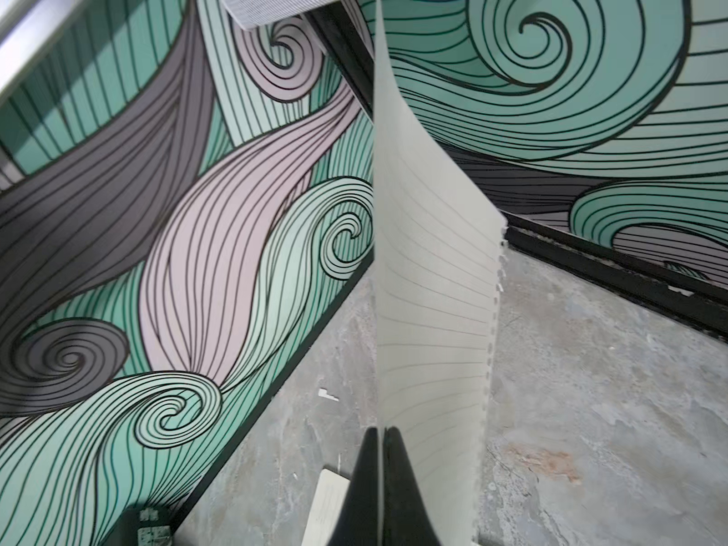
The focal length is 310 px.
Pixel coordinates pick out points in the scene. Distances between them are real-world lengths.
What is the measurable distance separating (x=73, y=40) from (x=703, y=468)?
0.56 m

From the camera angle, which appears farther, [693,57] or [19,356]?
[19,356]

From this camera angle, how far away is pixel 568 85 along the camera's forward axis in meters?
0.20

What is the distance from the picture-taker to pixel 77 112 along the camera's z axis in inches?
10.83

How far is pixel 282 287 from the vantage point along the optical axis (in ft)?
1.52

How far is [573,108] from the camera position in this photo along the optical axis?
215 mm

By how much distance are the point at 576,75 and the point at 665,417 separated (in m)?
0.24

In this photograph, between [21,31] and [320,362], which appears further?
[320,362]

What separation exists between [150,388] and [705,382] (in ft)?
1.89

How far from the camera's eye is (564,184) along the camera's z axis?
0.897ft

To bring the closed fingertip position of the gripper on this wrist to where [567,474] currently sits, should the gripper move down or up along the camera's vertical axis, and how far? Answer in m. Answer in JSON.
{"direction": "down", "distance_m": 0.102}

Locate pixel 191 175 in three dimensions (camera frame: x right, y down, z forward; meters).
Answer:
(-0.187, -0.099, 0.342)

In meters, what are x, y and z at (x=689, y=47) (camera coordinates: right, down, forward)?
(0.167, -0.108, 0.149)

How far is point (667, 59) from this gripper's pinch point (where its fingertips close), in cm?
23.4

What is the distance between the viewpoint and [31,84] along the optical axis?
0.25 meters

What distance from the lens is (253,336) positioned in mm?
471

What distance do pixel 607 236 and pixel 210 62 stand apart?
1.378ft

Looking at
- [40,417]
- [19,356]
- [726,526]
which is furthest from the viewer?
[40,417]

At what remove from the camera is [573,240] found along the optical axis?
0.32 metres

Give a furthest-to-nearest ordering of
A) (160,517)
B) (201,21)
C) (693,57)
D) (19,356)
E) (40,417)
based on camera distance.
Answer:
(160,517), (40,417), (19,356), (201,21), (693,57)

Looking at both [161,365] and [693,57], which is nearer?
[693,57]

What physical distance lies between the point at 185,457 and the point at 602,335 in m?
0.57

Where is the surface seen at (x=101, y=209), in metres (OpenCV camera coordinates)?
(-0.258, -0.058, 0.312)

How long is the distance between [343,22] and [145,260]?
12.83 inches

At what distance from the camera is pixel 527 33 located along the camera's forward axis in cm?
19.6

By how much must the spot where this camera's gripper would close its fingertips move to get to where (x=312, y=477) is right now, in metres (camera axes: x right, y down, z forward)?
(-0.063, 0.171, 0.265)

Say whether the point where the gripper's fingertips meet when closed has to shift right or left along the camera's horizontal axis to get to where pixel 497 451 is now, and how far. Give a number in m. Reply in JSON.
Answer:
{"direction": "right", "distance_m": 0.117}
